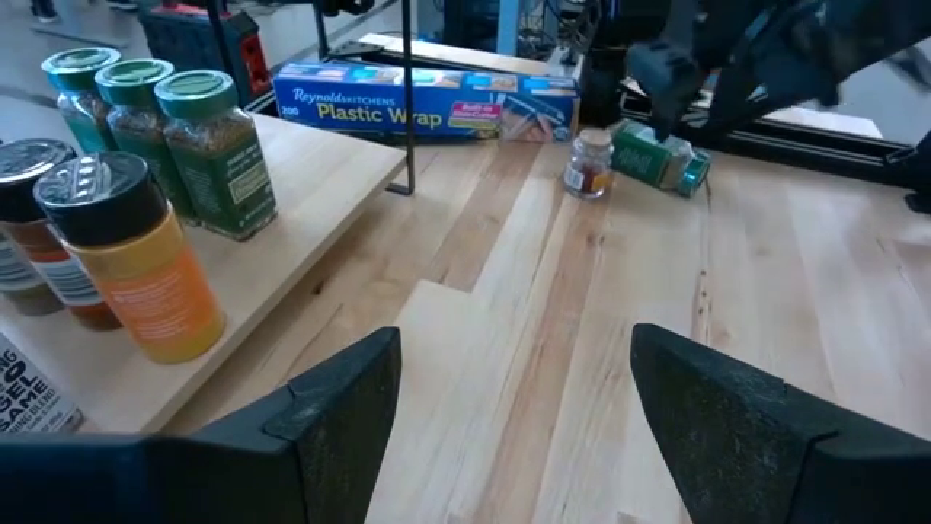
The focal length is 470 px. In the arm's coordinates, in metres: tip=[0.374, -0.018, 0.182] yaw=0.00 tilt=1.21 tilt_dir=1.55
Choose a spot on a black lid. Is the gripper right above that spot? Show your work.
Black lid: at (102, 203)
Spot straight below the gripper: below the image
Offset right in the image: about -0.163 m
Offset up in the image: about 0.094 m
Image right, in the arm's axes = (cos(yaw), sin(yaw)) = (cos(0.00), sin(0.00)) = (1.000, 0.000)
Image up, in the arm's axes = (-sin(yaw), cos(yaw)) = (0.000, 1.000)
Move = offset right * image right + offset up * image up = -0.163 * (1.000, 0.000) + 0.094 * (0.000, 1.000) = (-0.163, 0.094) m
New position = tip + move = (0.374, -0.018) + (-0.163, 0.094) = (0.211, 0.076) m
Distance to move = sqrt((-0.163)^2 + 0.094^2) = 0.188 m
Lined up (within 0.02 m)? 0.188 >= 0.02, so no
